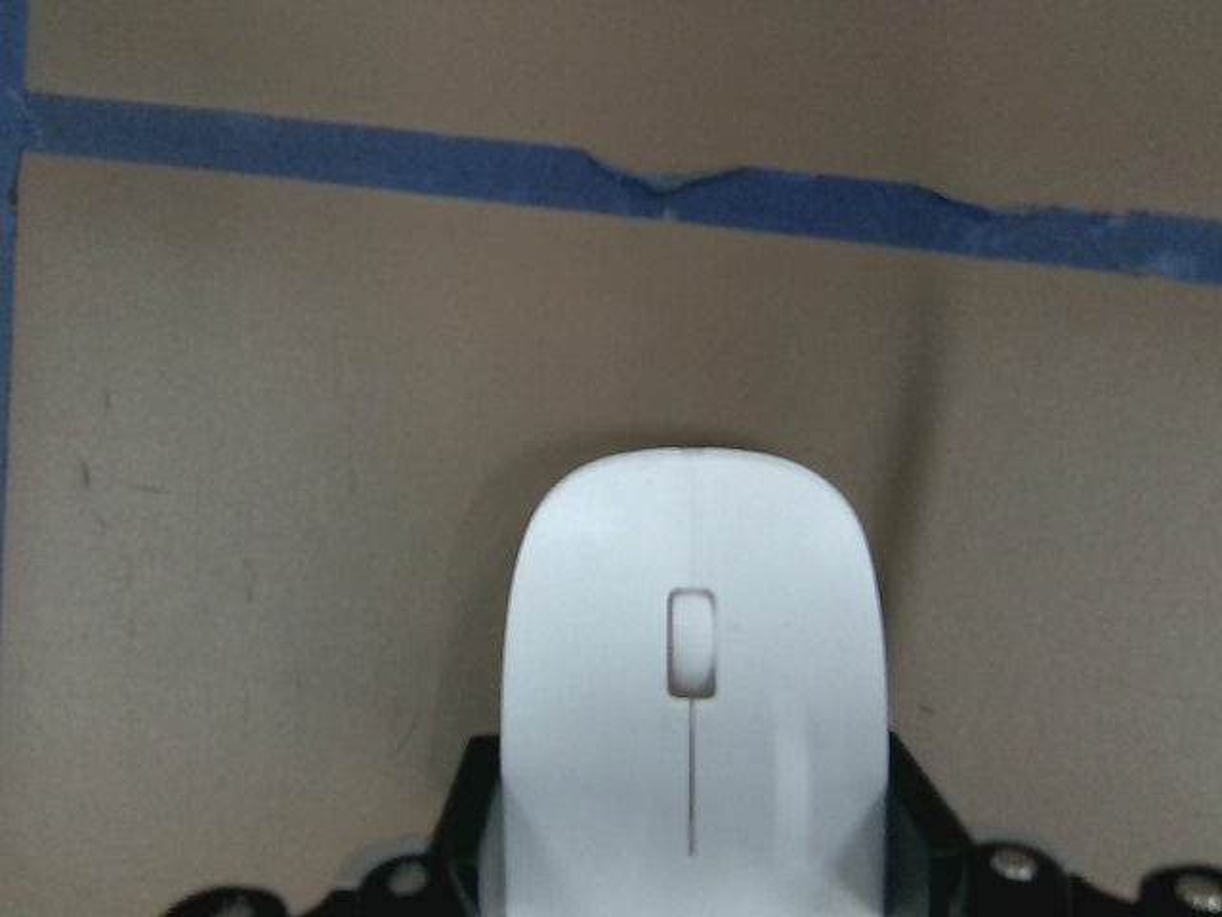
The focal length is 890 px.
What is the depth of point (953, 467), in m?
0.146
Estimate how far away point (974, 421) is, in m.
0.145
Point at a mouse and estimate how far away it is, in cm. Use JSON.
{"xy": [694, 686], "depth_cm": 13.0}
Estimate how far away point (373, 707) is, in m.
0.159
